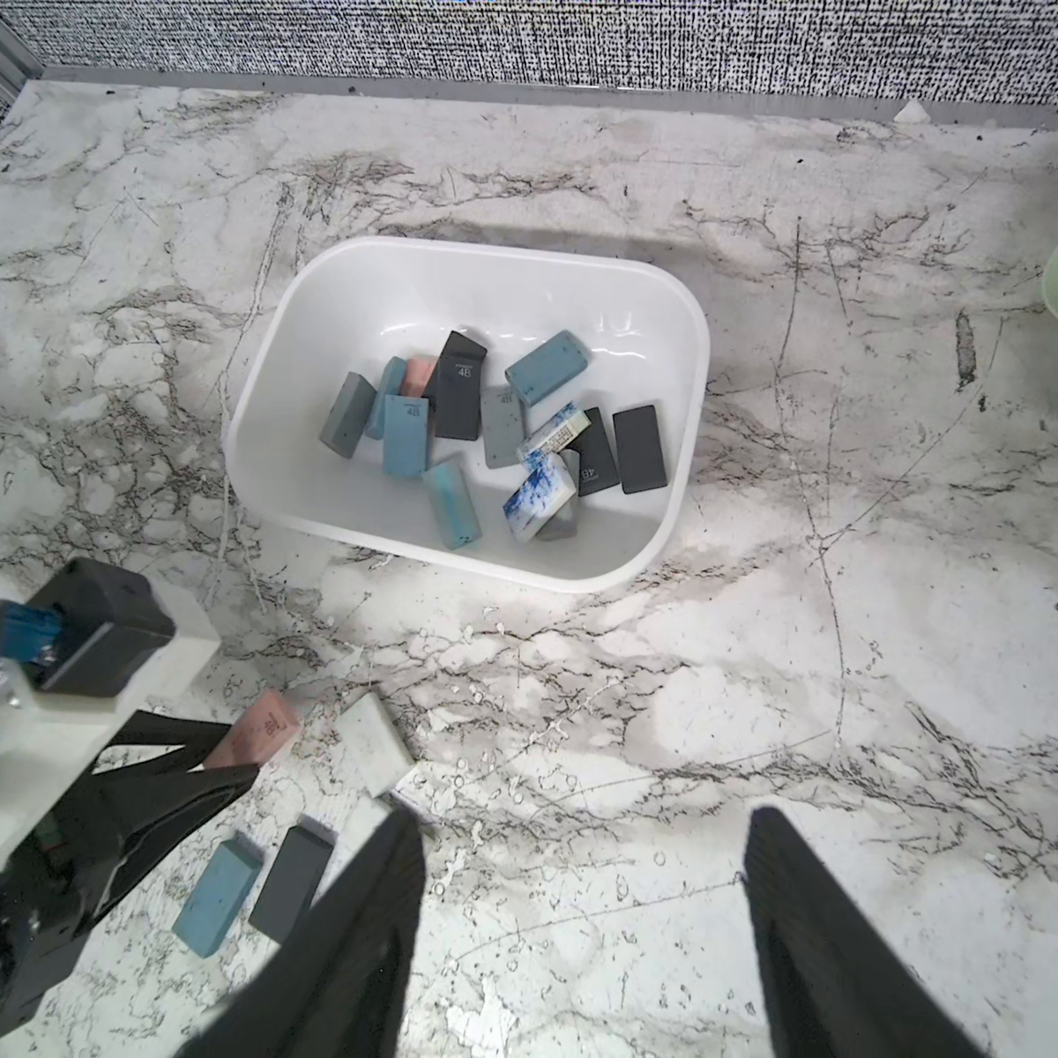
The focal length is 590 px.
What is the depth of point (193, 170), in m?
0.49
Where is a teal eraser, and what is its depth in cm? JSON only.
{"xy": [230, 875], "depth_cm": 31.3}
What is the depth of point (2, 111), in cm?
55.1
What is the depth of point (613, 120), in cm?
42.9
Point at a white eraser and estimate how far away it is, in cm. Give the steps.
Position in the image: (383, 758)
Edges: (351, 705), (394, 784)
Size in the image = sqrt((394 - 351)^2 + (784 - 705)^2) = 90 px
True size: about 4.6 cm
Depth = focal length * true size / size in the image = 590 * 4.6 / 90 = 30.2 cm
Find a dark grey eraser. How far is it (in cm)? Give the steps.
Position in the image: (341, 431)
Edges: (334, 449), (365, 379)
Size in the image = sqrt((365 - 334)^2 + (449 - 379)^2) = 77 px
True size: about 4.5 cm
Depth = focal length * true size / size in the image = 590 * 4.5 / 77 = 34.5 cm
